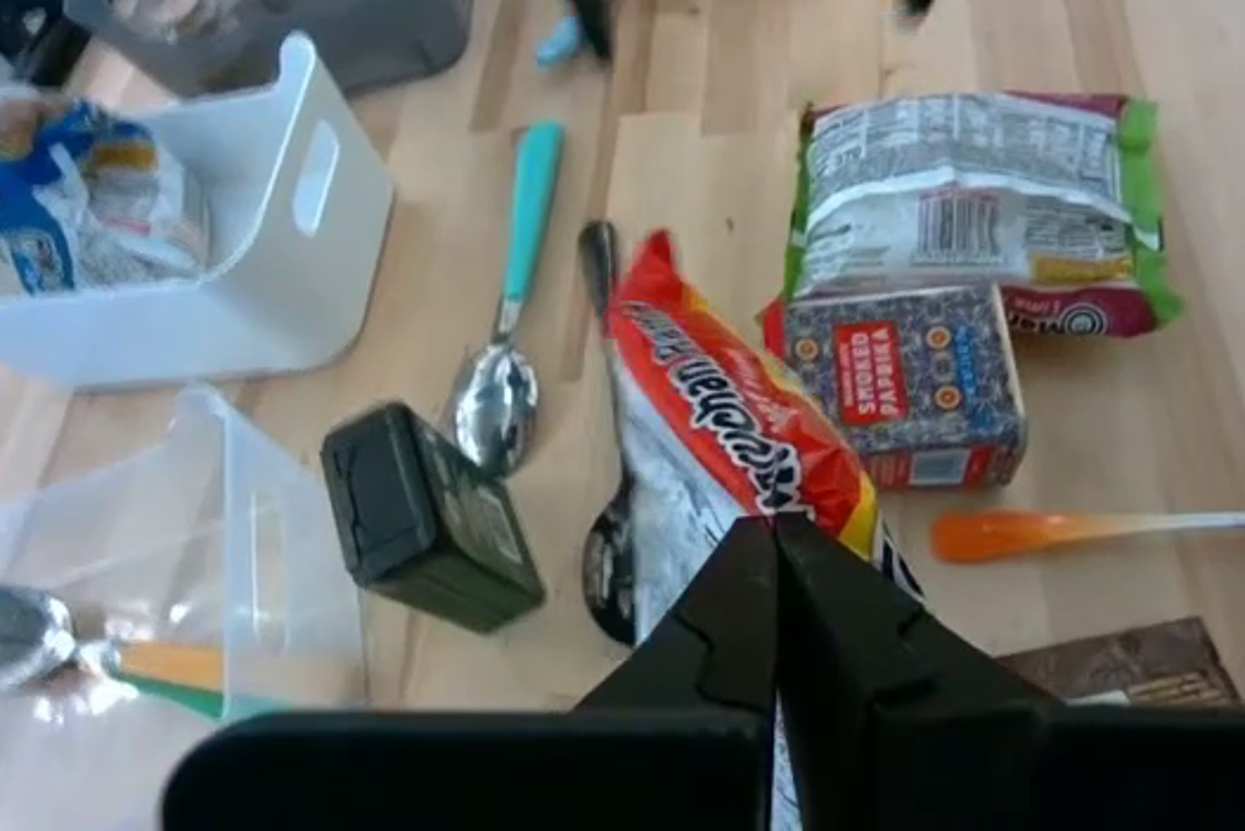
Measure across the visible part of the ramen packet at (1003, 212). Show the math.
Real size ≈ 13.8 cm
Endpoints: (795, 207), (1160, 216)
Size in the image = √((1160 - 795)² + (216 - 207)²) = 365 px
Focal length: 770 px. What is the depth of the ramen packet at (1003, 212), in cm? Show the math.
Distance from the camera = focal length · real size / size in the image = 770 · 13.8 / 365 = 29.1 cm
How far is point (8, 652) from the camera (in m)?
0.30
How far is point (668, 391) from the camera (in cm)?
13.5
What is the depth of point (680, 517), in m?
0.13
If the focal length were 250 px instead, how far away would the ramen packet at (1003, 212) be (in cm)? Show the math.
Distance from the camera = focal length · real size / size in the image = 250 · 13.8 / 365 = 9.5 cm
